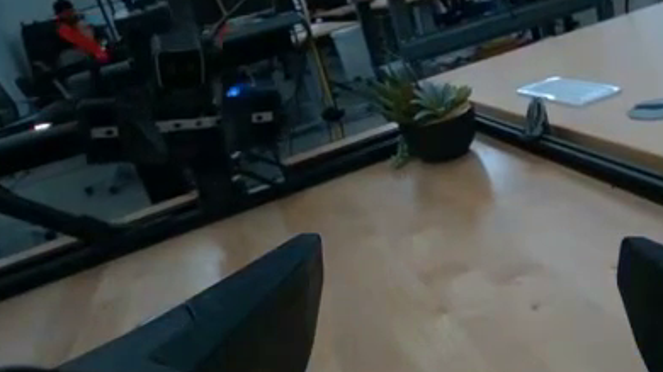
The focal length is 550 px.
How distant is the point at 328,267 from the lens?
1.777 feet

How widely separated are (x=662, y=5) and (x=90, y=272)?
1386mm

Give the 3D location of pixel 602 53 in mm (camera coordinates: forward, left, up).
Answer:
(992, -523, 256)

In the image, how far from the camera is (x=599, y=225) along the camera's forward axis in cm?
44.5

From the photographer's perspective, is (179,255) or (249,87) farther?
(179,255)

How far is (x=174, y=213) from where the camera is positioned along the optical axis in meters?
0.789

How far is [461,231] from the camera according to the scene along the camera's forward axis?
51.8 cm

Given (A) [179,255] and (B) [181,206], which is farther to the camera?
(B) [181,206]

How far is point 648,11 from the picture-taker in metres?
1.264

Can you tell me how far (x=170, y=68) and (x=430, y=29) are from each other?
2.537 meters

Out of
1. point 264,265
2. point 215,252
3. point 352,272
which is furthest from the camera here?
point 215,252

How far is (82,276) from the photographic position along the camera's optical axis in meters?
0.737

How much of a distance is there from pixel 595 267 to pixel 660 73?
1.769 feet

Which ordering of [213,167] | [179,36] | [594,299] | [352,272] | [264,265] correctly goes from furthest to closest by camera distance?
[213,167], [179,36], [352,272], [594,299], [264,265]

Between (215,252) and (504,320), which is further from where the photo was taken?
(215,252)

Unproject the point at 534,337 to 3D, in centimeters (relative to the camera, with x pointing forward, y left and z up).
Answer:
(35.1, -13.3, -9.9)

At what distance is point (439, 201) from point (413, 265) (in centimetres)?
13.1

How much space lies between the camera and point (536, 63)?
1.073 m

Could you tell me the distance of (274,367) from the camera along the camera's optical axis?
86mm

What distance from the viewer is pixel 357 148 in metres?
0.824

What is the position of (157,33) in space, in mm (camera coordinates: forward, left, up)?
(607, 179, 161)

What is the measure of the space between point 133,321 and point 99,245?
0.218m

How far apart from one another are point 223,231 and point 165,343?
2.190 ft
